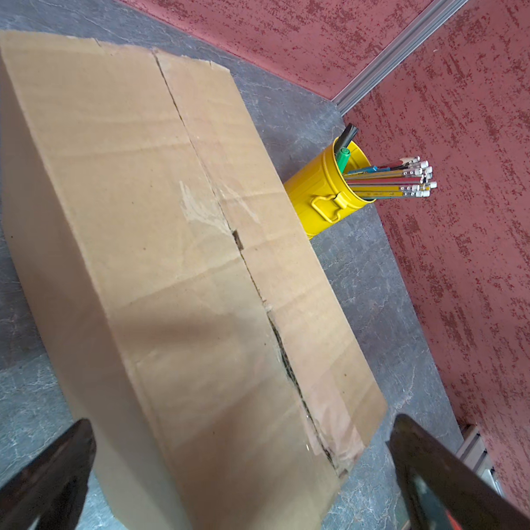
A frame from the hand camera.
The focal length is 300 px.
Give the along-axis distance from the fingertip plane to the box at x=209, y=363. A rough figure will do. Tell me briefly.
About 31 mm.
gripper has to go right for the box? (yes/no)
No.
